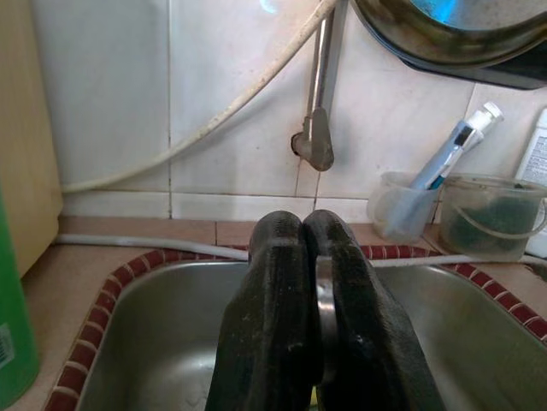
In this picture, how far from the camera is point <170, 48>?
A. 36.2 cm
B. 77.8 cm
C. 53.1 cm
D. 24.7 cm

A

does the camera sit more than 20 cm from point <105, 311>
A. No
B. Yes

B

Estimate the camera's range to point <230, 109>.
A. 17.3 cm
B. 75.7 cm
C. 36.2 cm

C

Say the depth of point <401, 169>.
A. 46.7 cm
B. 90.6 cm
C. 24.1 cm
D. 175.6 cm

A

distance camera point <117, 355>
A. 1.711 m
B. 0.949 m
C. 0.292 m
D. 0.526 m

C

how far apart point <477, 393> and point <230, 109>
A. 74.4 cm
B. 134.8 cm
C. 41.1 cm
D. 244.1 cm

C

